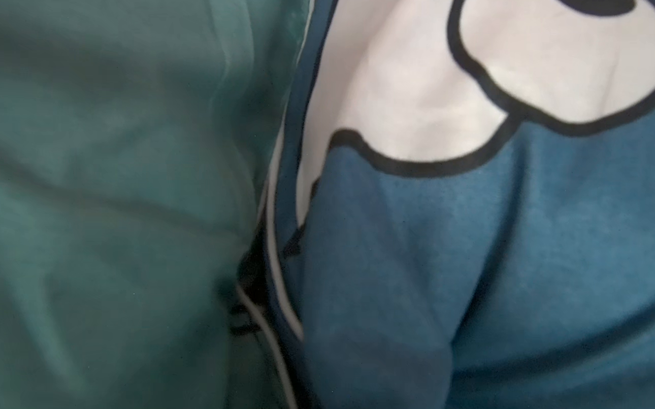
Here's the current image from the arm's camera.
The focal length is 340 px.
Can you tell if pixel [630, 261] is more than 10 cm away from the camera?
No
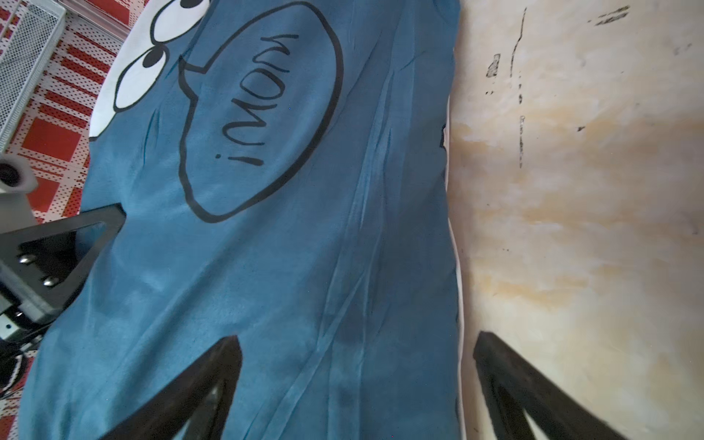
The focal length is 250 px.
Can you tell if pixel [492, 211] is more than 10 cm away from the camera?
Yes
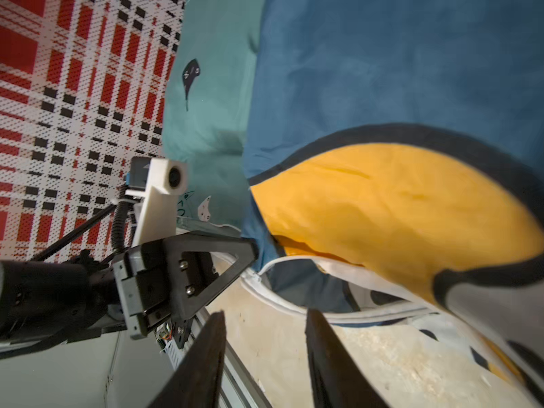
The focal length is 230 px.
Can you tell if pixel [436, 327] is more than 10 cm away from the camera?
Yes
